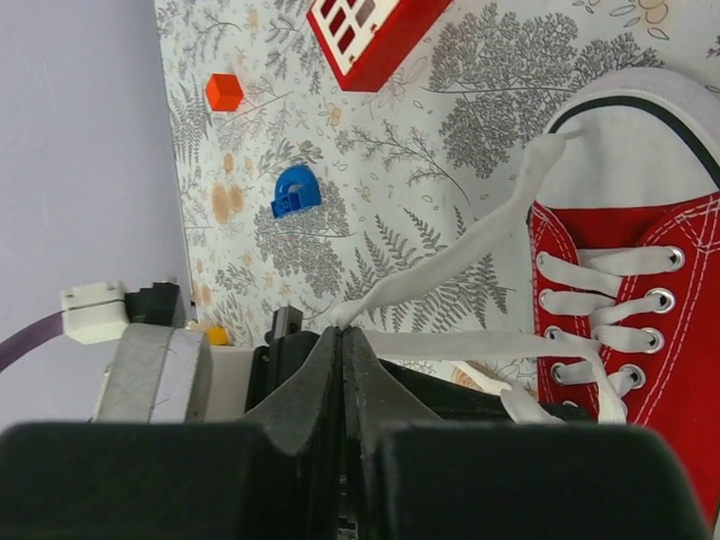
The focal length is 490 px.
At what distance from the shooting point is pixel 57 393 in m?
0.650

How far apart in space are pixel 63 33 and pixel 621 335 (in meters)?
0.706

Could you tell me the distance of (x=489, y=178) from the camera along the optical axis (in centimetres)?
28.1

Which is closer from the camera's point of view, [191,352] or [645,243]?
[191,352]

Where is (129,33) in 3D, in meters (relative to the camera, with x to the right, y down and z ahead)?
(-0.312, -0.321, 0.649)

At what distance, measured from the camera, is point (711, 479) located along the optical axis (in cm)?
19.4

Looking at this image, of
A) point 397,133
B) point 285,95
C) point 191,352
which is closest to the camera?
point 191,352

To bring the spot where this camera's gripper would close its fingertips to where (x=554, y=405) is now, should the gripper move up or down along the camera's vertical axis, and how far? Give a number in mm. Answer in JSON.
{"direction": "down", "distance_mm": 37}

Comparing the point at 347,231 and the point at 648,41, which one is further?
the point at 347,231

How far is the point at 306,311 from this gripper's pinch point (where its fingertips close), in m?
0.312

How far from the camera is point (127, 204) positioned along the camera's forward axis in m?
0.679

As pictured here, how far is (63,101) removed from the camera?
0.610 meters

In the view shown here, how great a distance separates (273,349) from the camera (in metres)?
0.185

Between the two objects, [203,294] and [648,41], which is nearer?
[648,41]

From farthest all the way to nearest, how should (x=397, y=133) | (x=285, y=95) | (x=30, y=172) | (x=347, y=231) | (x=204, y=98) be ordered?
(x=30, y=172), (x=204, y=98), (x=285, y=95), (x=347, y=231), (x=397, y=133)

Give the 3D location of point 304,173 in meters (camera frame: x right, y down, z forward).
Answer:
(-0.047, -0.080, 0.405)

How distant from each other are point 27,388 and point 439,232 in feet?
1.994

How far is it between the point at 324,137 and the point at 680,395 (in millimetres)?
292

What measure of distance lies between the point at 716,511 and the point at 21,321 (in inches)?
28.13

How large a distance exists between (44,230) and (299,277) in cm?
39.2

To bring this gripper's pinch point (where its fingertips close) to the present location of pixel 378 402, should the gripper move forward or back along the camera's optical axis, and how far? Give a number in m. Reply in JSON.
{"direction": "back", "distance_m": 0.063}

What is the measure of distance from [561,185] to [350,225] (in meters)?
0.201

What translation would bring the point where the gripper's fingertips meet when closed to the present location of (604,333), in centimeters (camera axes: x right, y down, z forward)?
(10.3, 0.5, 4.7)

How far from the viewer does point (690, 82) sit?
18.1cm

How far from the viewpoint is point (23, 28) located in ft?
1.875

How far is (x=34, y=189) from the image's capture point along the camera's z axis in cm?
60.2

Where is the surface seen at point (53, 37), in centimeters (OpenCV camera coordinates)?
(-38.3, -29.0, 59.3)
